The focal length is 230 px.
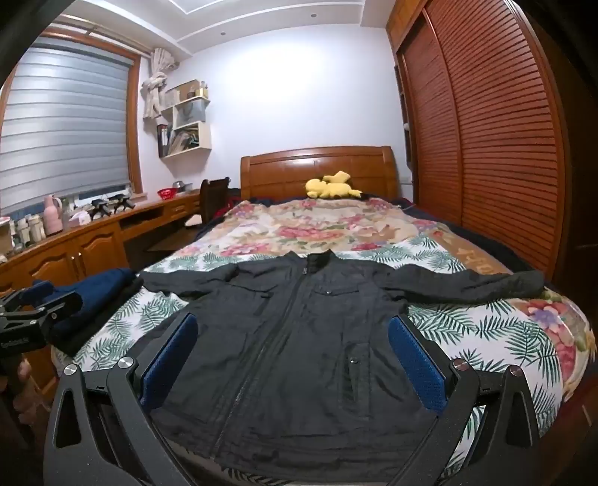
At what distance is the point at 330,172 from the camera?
6.634 feet

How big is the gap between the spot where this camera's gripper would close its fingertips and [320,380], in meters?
0.23

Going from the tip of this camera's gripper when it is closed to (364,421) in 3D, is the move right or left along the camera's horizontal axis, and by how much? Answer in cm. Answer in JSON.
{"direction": "right", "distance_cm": 8.9}

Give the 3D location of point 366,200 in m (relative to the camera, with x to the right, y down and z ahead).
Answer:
(0.630, -0.400, 1.832)

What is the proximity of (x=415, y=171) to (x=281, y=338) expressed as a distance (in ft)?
5.81

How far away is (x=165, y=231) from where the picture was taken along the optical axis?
1.81 meters

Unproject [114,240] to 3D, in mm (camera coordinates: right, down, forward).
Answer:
(-1119, -46, 1158)

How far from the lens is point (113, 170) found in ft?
5.00

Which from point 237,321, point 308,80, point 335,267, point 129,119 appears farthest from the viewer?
point 308,80

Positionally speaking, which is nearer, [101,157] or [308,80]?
[101,157]

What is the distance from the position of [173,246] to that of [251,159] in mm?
1166

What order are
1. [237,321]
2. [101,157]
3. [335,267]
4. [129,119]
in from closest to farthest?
[237,321]
[335,267]
[101,157]
[129,119]

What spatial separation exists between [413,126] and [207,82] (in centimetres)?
217.2

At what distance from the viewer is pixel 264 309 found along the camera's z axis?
53.5cm

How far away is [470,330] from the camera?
1.074ft

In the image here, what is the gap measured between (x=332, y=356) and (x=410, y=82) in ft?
6.59

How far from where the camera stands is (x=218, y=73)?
1.94 metres

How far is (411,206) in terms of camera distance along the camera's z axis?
5.048 ft

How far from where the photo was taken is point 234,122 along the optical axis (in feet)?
6.92

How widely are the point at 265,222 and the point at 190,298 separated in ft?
3.35

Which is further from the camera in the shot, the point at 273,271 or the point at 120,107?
the point at 120,107

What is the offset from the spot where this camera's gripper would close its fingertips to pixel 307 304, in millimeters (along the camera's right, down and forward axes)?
(37, 98, 410)

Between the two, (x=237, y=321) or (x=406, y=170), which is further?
(x=406, y=170)

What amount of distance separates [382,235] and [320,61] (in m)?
2.02

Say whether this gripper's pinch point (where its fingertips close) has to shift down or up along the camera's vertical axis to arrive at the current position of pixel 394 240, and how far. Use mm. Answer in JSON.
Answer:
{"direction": "up", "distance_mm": 68}

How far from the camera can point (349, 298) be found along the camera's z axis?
20.93 inches

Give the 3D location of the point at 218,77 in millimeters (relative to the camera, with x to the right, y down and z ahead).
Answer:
(-799, -1880, 1957)
